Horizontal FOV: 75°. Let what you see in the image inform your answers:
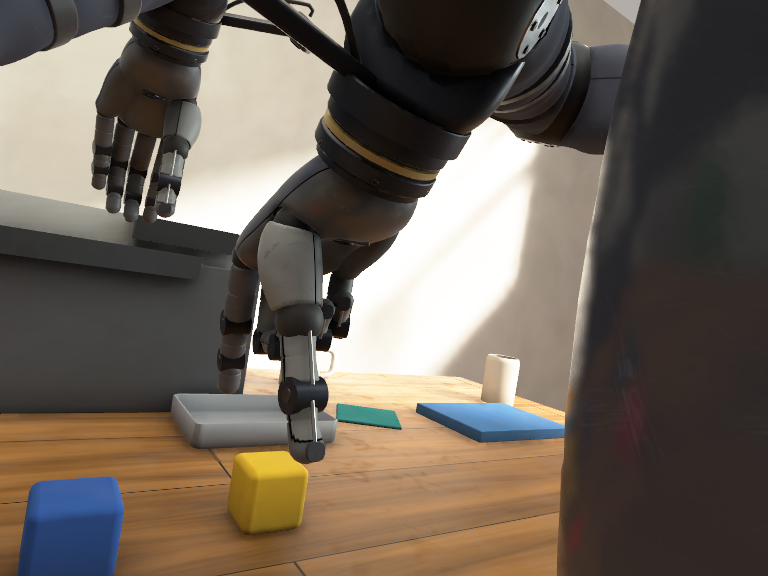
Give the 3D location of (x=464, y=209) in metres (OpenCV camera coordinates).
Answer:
(0.379, -0.369, 2.363)

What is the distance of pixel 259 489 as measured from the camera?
386mm

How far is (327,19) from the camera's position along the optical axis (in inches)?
75.12

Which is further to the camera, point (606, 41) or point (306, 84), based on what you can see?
point (606, 41)

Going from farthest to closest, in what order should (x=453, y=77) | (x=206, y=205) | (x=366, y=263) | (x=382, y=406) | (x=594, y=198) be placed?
(x=594, y=198), (x=206, y=205), (x=382, y=406), (x=366, y=263), (x=453, y=77)

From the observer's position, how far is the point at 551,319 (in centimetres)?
277.8

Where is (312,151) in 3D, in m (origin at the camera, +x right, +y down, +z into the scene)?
(-0.273, -0.521, 1.918)

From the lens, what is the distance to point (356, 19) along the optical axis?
206 millimetres

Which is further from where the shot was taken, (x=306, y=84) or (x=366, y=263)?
(x=306, y=84)

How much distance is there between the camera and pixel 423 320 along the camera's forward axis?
7.486 feet

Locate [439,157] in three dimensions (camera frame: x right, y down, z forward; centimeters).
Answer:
(2.3, -5.4, 20.8)

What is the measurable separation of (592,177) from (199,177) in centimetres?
218.1

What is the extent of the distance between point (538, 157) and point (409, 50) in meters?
2.61

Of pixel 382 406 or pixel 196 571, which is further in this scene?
pixel 382 406

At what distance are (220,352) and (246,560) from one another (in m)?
0.16

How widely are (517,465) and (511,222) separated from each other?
6.602 ft

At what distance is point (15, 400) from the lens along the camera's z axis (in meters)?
0.57

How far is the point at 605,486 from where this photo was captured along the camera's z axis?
64 millimetres

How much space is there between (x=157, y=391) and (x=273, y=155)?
52.62 inches

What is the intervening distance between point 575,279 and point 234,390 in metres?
2.81

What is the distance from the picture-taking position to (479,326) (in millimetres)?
2479

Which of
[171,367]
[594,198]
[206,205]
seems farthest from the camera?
[594,198]

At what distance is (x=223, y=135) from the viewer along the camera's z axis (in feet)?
5.68
